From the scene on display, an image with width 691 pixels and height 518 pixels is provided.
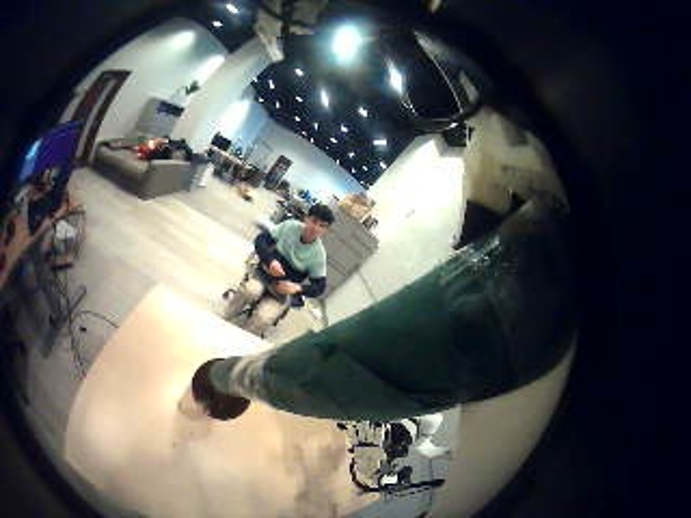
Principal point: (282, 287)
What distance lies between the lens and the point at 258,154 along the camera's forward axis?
4859mm

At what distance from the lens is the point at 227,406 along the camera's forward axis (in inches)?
7.68

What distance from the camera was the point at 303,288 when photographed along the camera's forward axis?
3.923 ft

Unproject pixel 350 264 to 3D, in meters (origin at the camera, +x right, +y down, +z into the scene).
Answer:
(0.950, -0.333, 2.255)

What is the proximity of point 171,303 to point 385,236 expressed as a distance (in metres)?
2.544

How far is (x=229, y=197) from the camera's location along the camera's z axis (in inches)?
144.67

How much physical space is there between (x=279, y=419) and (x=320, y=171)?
8.099 metres

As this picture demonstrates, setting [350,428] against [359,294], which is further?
[359,294]

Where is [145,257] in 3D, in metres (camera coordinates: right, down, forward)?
(-1.343, -0.280, 1.226)

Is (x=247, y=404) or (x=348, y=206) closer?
(x=247, y=404)

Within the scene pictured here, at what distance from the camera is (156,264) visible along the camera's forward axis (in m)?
1.275

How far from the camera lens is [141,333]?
0.379 metres

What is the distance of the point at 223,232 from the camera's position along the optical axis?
2.409 meters

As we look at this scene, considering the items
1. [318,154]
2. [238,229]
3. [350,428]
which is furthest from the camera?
[318,154]

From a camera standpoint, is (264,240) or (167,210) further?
(167,210)

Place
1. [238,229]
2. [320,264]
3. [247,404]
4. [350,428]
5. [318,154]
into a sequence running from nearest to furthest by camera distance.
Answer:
[247,404], [350,428], [320,264], [238,229], [318,154]

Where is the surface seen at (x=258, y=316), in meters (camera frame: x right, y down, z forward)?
(-0.175, 0.184, 0.998)

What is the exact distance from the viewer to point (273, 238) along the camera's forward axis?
122.8cm

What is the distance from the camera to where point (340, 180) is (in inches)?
246.07

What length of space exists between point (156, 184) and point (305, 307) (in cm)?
284.8

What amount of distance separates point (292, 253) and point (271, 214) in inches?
153.45

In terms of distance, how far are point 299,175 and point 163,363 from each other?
7.926m

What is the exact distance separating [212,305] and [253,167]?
5793 mm
